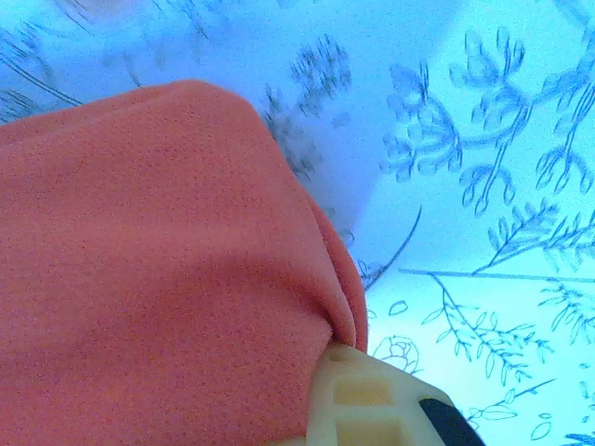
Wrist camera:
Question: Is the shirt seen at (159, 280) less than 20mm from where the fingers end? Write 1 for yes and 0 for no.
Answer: 0

